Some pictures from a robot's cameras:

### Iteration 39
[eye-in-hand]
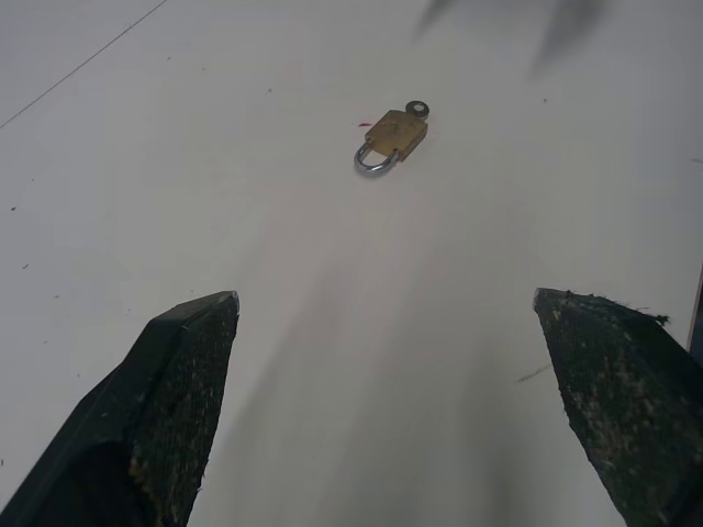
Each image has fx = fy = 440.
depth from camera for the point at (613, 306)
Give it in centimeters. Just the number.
8

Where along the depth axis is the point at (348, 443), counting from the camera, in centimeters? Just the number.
15

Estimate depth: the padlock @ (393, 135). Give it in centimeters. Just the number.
22

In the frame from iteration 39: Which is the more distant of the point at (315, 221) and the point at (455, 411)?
point at (315, 221)


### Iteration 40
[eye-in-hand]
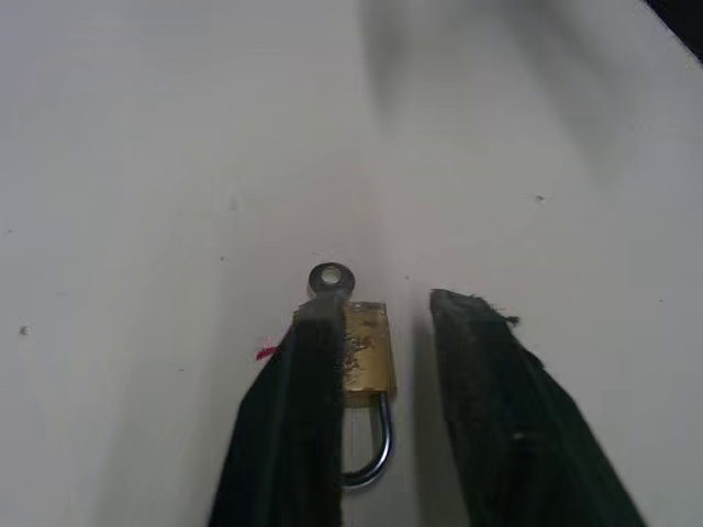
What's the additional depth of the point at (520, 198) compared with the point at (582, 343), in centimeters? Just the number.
3

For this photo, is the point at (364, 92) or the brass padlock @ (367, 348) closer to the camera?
brass padlock @ (367, 348)

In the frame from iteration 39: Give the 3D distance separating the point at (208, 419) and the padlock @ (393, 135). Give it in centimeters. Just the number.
17

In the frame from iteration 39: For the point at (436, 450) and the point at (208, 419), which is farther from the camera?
point at (436, 450)


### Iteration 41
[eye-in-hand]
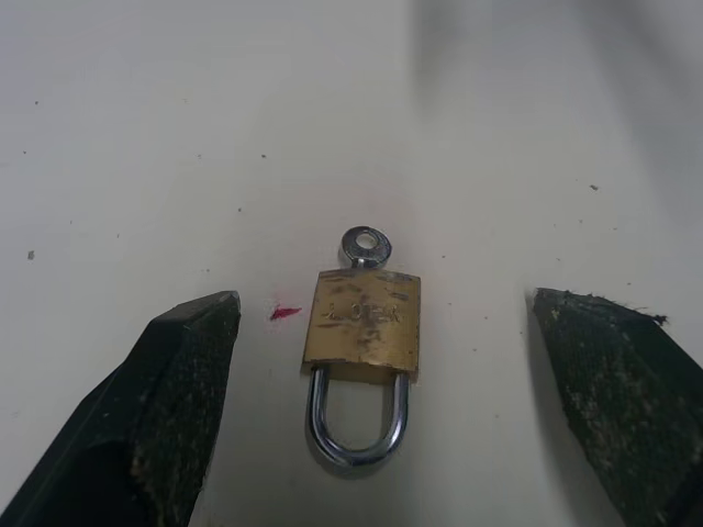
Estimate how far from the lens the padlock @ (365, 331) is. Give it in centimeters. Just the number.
9

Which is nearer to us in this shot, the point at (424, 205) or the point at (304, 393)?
point at (304, 393)


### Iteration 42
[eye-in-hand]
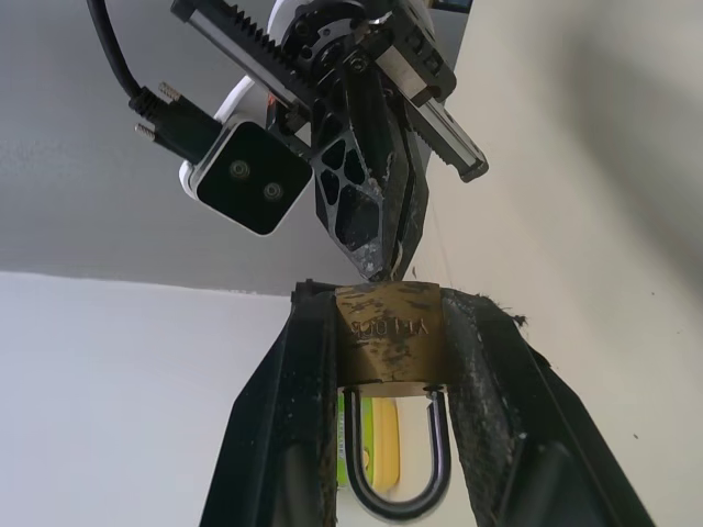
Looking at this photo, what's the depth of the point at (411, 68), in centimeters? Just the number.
14

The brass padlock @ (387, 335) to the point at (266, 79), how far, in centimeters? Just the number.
9

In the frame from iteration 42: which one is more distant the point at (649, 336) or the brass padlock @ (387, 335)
point at (649, 336)

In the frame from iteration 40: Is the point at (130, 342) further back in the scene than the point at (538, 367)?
yes

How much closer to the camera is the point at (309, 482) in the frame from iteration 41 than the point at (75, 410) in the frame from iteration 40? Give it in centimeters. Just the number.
2

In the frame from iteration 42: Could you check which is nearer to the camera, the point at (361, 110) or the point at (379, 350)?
point at (379, 350)

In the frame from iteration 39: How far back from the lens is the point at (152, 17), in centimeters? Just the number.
35

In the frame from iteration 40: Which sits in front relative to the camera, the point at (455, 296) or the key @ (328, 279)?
point at (455, 296)

